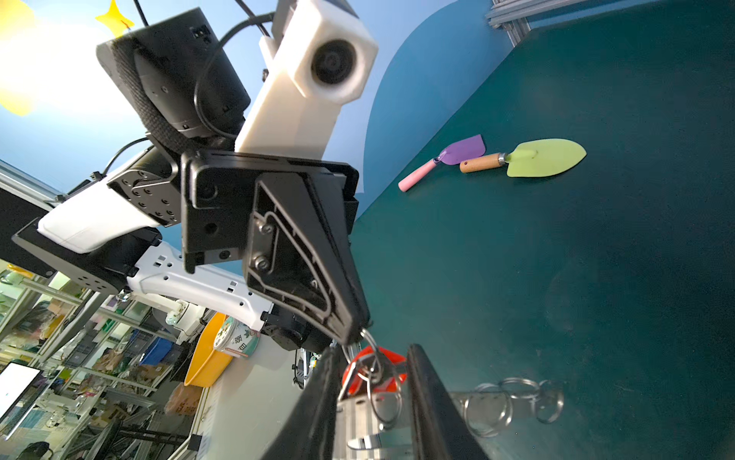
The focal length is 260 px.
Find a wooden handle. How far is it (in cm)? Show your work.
Location: (488, 161)
Opposite edges: (460, 167), (498, 160)
Size in pixels = sqrt((498 - 460)**2 + (167 - 160)**2) = 39 px
True size ~ 6.7 cm
Distance = focal length * true size / size in pixels = 260 * 6.7 / 39 = 44.7 cm
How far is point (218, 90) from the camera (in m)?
0.17
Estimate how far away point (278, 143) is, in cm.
13.8
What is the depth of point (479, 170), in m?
0.48
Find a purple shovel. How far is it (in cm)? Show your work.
Location: (468, 149)
Opposite edges: (401, 180), (482, 142)
Size in pixels = sqrt((482 - 401)**2 + (180 - 142)**2) = 89 px
True size ~ 18.9 cm
Distance = focal length * true size / size in pixels = 260 * 18.9 / 89 = 55.2 cm
